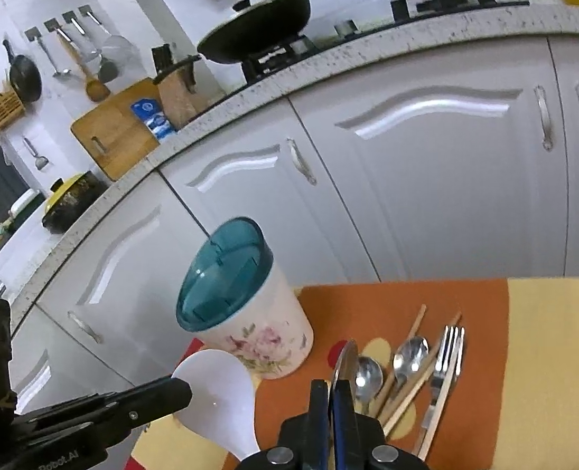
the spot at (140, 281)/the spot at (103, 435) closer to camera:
The spot at (103, 435)
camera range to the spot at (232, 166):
731 mm
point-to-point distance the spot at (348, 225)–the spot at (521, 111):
434 mm
